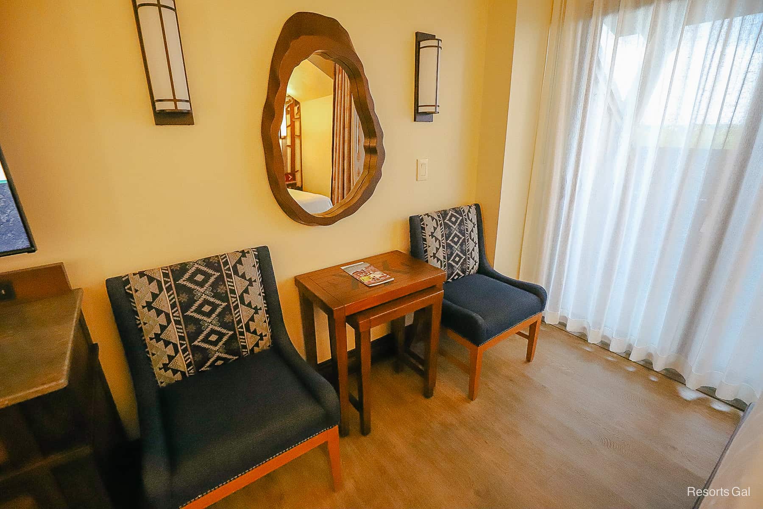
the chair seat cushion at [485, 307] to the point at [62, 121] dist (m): 1.89
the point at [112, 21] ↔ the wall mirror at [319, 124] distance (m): 0.83
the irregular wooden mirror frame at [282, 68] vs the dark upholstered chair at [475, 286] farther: dark upholstered chair
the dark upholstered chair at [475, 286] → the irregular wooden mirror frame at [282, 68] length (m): 1.45
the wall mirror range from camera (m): 1.96
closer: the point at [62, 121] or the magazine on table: point at [62, 121]
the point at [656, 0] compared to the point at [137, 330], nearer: point at [137, 330]
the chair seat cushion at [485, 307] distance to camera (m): 2.14
